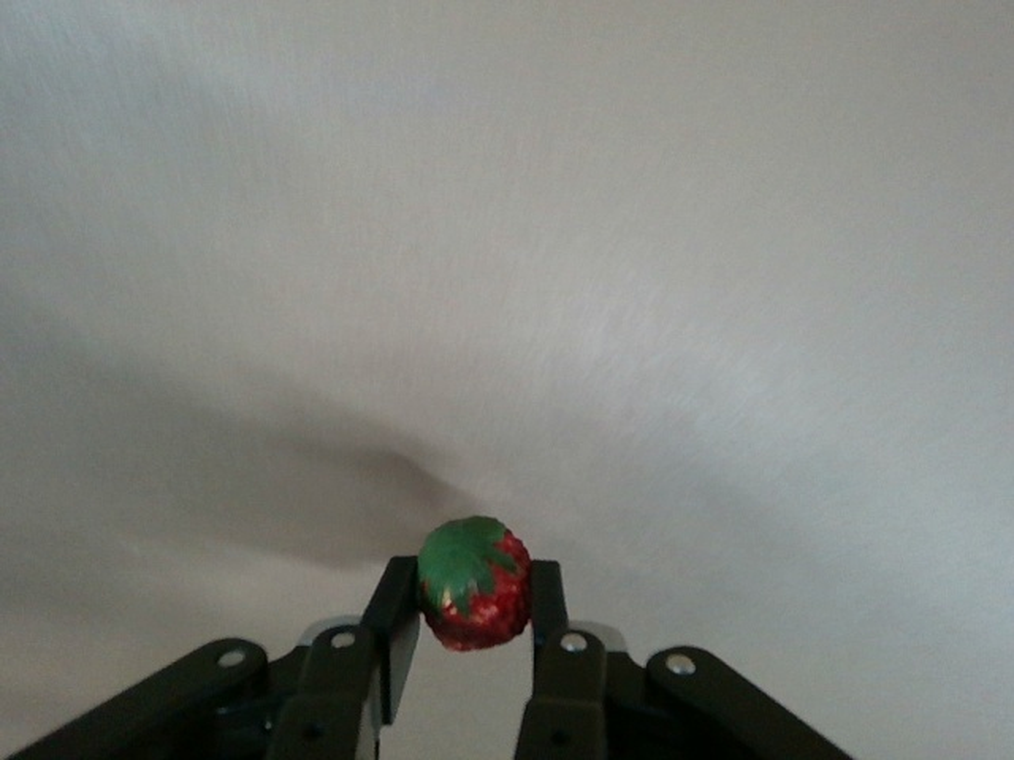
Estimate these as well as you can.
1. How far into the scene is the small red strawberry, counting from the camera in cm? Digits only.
13.6
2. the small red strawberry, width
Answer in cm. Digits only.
2.6
